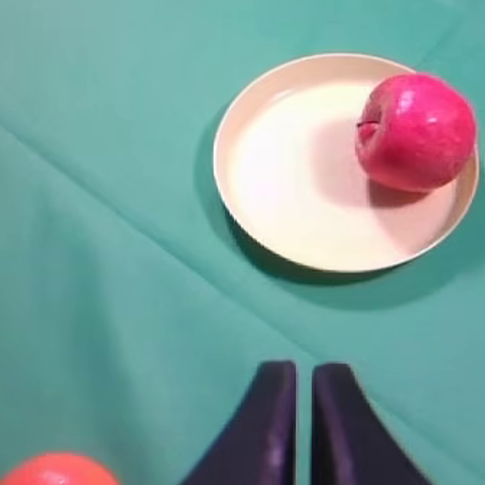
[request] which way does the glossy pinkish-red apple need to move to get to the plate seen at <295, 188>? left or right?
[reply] left
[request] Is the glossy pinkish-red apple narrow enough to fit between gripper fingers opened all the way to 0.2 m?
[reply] yep
